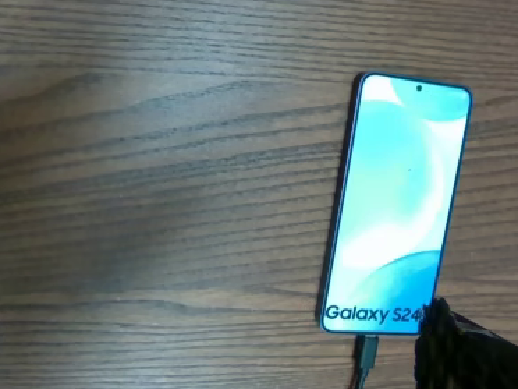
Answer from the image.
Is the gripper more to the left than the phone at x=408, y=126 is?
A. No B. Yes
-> B
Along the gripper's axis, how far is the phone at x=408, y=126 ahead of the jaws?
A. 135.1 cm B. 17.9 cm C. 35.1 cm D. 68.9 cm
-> B
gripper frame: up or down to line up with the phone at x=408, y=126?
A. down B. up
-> A
